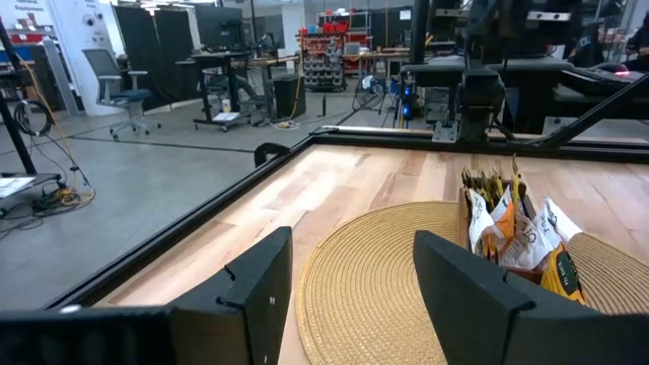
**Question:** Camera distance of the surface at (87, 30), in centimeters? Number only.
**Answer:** 380.2

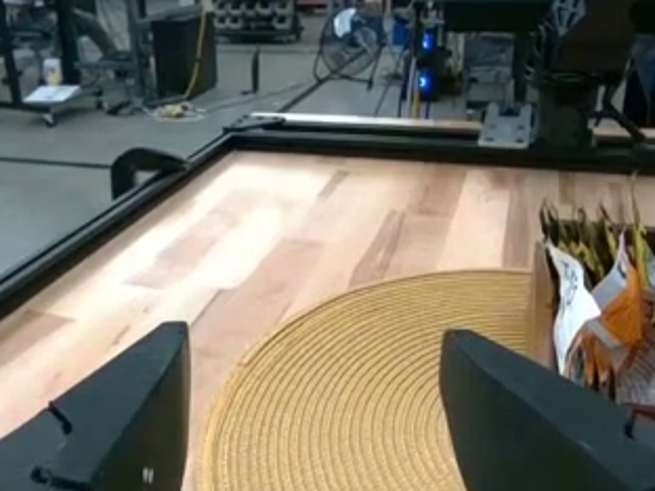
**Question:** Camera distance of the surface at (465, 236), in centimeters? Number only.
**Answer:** 56.0

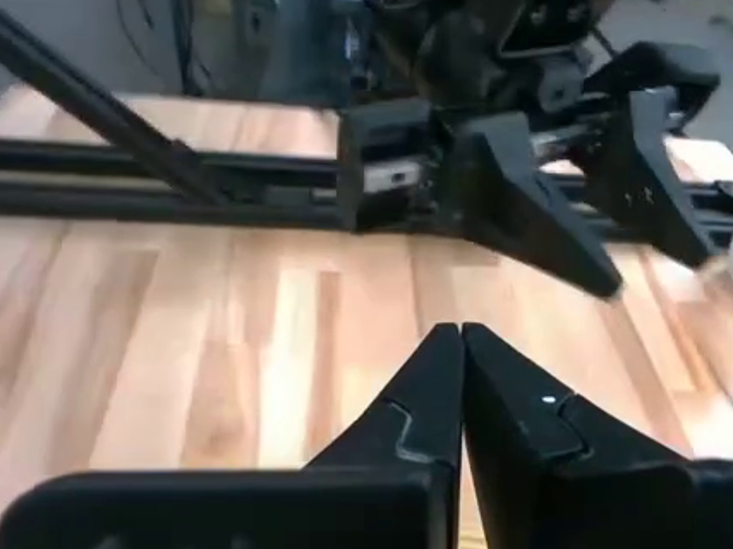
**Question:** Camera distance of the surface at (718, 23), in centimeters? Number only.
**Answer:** 304.9

